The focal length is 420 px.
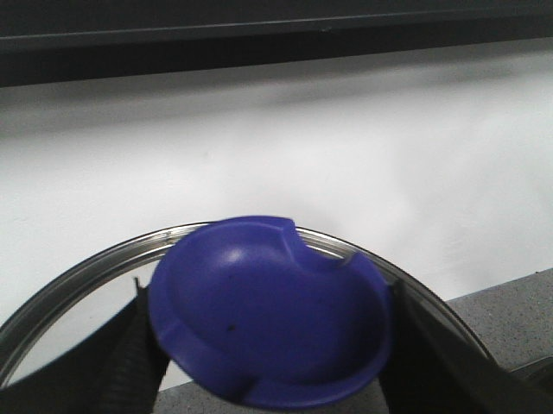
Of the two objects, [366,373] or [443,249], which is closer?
[366,373]

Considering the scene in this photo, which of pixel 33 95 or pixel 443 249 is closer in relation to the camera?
pixel 33 95

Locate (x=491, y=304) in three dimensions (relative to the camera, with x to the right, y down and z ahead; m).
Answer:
(0.248, 0.132, 0.498)

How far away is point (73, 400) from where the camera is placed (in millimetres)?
62

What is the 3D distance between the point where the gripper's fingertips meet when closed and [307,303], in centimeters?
0.9

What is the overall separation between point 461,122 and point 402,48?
159 millimetres

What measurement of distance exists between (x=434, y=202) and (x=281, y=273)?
0.341 metres

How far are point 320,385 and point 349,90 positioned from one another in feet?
0.924

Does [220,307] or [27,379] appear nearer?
[27,379]

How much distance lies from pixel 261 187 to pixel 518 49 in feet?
0.863

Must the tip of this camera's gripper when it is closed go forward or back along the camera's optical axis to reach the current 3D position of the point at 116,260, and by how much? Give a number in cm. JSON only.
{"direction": "forward", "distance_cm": 6.1}

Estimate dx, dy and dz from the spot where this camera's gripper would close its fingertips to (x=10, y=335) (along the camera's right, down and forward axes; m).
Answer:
(-0.090, 0.016, 0.029)

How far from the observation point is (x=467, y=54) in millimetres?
368

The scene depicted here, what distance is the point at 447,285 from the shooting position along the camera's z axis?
491mm

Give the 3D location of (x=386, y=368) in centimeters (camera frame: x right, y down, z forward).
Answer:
(2.6, 4.3, 10.3)

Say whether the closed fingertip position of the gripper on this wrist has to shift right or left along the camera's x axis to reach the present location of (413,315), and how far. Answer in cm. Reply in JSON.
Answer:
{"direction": "right", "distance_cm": 3.0}

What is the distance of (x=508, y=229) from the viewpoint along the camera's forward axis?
488mm

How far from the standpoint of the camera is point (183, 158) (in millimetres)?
312

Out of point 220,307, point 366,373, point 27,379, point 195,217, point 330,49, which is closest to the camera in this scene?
point 27,379

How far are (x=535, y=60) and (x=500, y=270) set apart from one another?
0.817 feet

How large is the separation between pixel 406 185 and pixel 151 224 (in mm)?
234

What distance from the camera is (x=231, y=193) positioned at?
0.339 m

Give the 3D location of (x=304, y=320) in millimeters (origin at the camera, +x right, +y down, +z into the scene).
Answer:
(7, 34, 112)

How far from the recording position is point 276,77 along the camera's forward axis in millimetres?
314

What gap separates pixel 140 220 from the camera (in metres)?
0.319

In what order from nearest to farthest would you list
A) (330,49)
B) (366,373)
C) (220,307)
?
1. (366,373)
2. (220,307)
3. (330,49)

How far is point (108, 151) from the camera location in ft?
0.954
